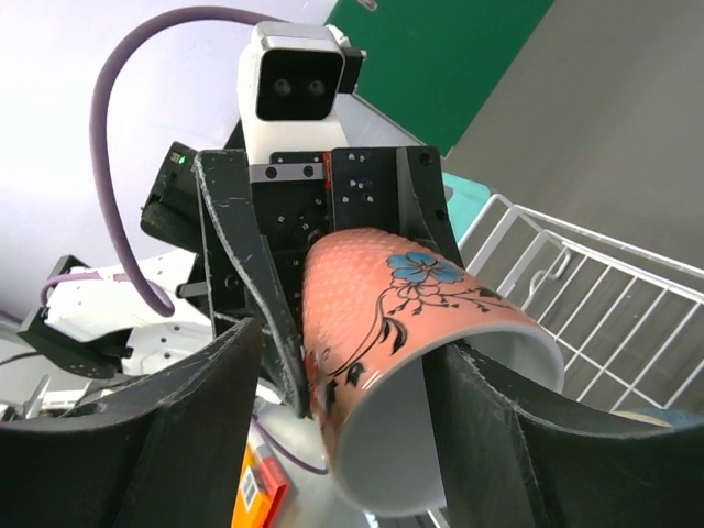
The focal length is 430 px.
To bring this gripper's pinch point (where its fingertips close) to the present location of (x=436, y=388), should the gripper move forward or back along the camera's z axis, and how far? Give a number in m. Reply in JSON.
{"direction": "back", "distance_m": 0.029}

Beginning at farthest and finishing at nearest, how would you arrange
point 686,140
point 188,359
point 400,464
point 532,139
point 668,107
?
point 532,139
point 668,107
point 686,140
point 400,464
point 188,359

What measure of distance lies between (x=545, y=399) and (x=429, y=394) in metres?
0.05

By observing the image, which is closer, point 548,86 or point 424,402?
point 424,402

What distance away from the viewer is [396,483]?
139mm

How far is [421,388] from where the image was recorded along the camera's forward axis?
0.14 m

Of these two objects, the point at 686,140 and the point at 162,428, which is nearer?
the point at 162,428

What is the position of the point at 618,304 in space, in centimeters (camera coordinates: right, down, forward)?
(25.6, 3.5, 41.0)

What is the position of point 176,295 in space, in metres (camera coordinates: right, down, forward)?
(-0.145, 0.023, 0.356)

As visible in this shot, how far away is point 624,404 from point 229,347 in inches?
15.20

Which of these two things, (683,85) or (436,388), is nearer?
(436,388)

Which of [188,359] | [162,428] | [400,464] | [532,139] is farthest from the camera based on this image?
[532,139]

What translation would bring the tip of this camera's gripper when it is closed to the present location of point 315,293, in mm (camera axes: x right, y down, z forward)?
(-10, -10, 16)

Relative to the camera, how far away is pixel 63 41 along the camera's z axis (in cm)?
61.6

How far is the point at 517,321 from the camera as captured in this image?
125 mm

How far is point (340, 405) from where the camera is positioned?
0.12 meters

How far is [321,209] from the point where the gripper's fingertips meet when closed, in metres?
0.10

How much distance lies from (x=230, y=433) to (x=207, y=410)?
0.02m

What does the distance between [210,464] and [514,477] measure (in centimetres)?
6.0

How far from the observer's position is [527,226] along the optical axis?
0.54m

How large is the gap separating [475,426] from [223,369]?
5.6 cm

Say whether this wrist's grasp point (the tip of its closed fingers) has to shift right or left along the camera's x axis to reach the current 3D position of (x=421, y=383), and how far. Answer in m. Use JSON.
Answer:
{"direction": "right", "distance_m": 0.027}

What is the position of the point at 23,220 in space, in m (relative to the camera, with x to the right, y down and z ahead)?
(-0.538, -0.077, 0.698)

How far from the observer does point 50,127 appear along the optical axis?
654 mm

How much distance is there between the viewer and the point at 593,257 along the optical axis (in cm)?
44.6

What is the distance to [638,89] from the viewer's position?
49.1cm

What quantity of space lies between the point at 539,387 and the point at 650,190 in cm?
44.5
